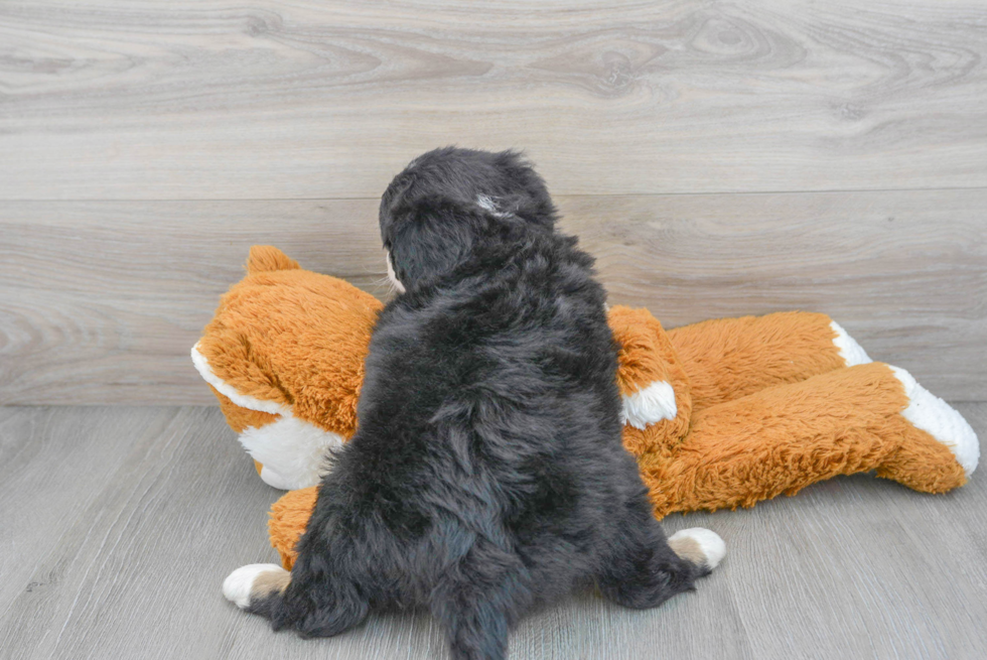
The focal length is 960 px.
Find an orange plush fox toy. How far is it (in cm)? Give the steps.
Location: (670, 397)
Opposite edges: (198, 367), (972, 433)
Size in the image = √((972 − 198)² + (433 − 367)²) = 777 px
Actual size ≈ 52.0 cm
Distance from the camera = focal length × actual size ÷ size in the image = 960 × 52.0 ÷ 777 = 64.2 cm
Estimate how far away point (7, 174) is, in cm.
73.5
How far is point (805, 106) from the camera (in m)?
0.69
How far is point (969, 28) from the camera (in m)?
0.67
